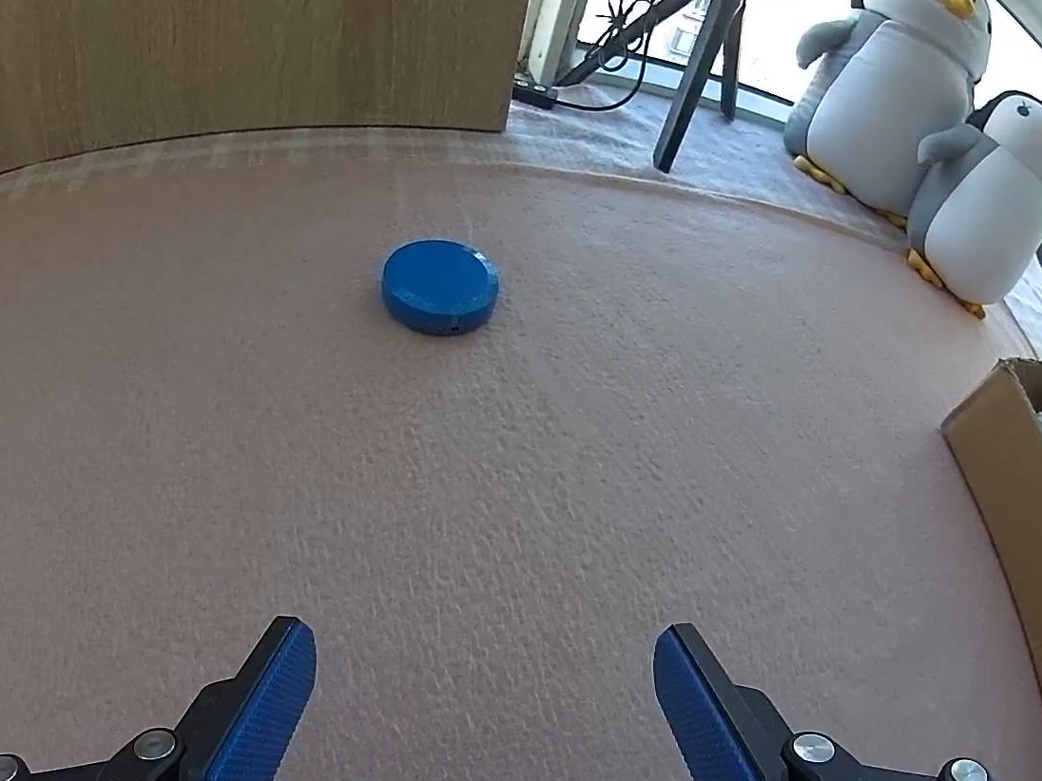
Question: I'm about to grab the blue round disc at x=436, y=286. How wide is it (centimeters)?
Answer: 4.9 cm

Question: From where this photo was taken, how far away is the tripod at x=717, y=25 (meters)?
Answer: 0.298 m

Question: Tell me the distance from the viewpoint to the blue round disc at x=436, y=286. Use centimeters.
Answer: 23.4 cm

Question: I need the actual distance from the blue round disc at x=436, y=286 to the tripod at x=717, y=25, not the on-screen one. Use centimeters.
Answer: 30.4 cm

